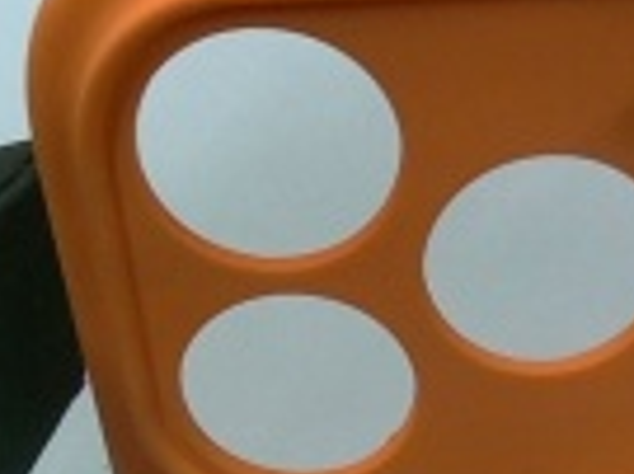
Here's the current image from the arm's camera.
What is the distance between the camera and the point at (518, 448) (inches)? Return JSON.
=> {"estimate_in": 2.9}
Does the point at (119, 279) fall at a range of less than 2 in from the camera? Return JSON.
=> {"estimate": false}
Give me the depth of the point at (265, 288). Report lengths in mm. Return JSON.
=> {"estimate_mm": 70}
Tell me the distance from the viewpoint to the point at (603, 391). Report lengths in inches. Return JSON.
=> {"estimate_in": 2.8}
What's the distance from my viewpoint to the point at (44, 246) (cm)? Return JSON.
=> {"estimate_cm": 9.4}
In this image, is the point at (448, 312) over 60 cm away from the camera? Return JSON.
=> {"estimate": false}
